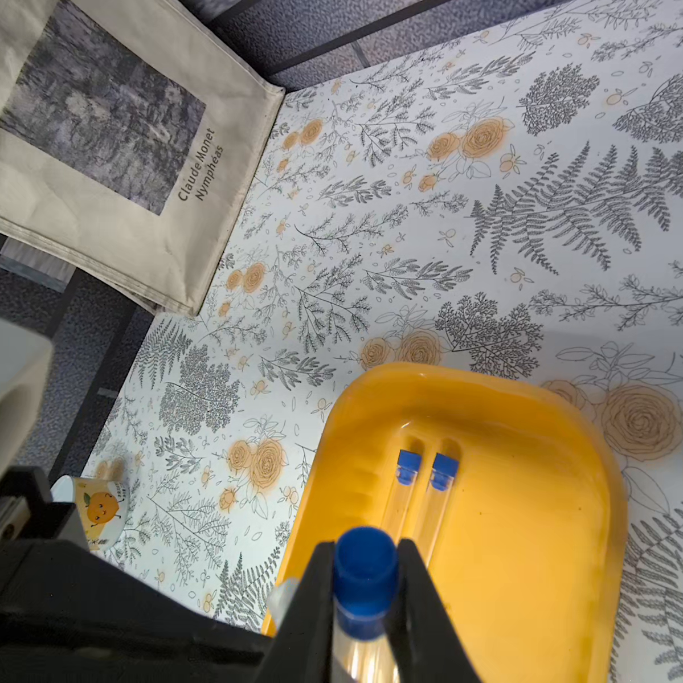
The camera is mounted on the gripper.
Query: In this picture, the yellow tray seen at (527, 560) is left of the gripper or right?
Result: To center on the yellow tray seen at (527, 560), the arm must translate right.
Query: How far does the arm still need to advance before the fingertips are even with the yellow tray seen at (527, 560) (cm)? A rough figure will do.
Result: Depth-wise, along the approach, the yellow tray seen at (527, 560) lies in front of the fingers by 8 cm.
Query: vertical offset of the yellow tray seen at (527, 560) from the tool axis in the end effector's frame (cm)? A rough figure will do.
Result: The TCP, moving up or down in the tool frame to center on the yellow tray seen at (527, 560), needs to go 11 cm down.
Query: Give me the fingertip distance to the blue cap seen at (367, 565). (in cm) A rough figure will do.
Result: Measured at the fingertips, my distance to the blue cap seen at (367, 565) is 1 cm.
